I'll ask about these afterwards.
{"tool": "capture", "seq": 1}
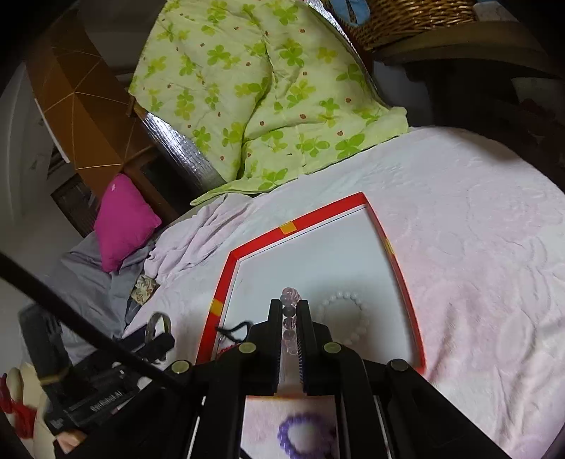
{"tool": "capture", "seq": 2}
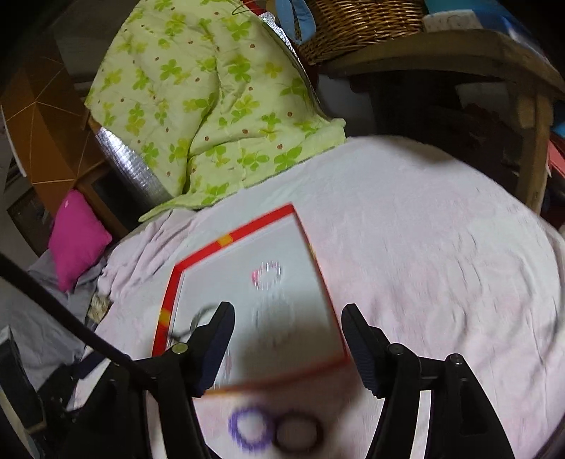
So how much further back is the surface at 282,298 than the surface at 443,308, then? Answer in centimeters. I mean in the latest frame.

9.2 centimetres

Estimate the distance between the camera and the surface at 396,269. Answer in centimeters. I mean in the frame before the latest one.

20.9 centimetres

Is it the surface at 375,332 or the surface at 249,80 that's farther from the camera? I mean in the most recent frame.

the surface at 249,80

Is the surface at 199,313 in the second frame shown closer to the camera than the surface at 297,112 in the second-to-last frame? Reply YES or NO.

YES

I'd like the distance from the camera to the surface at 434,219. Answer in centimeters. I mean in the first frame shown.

23.9 centimetres

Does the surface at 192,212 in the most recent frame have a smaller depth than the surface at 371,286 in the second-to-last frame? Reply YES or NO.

NO

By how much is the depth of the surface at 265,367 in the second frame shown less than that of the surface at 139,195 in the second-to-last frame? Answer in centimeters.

57.3 centimetres

